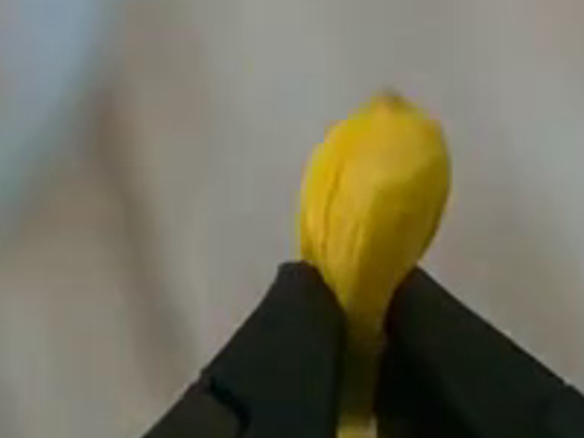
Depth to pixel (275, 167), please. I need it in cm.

The camera is 24.9 cm from pixel (275, 167).

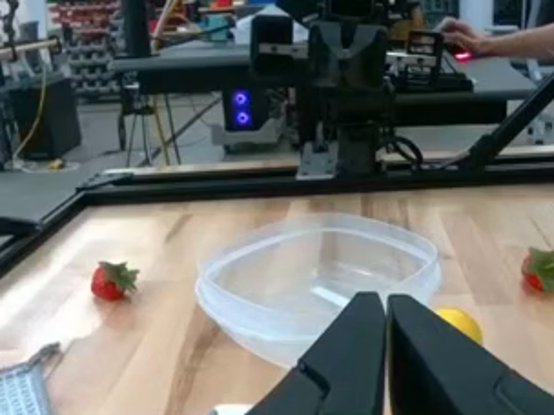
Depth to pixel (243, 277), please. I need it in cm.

The camera is 60.7 cm from pixel (243, 277).

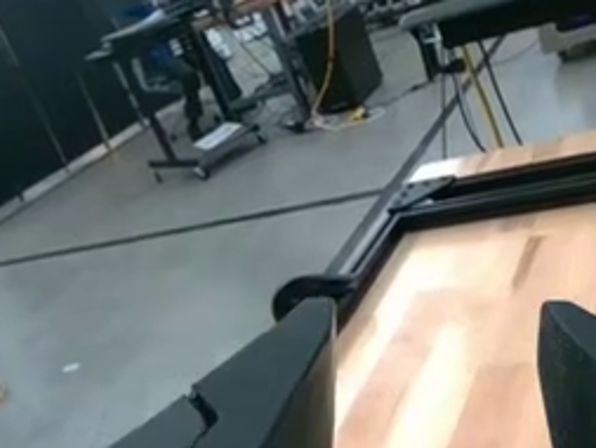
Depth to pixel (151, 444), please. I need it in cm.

The camera is 6.7 cm from pixel (151, 444).

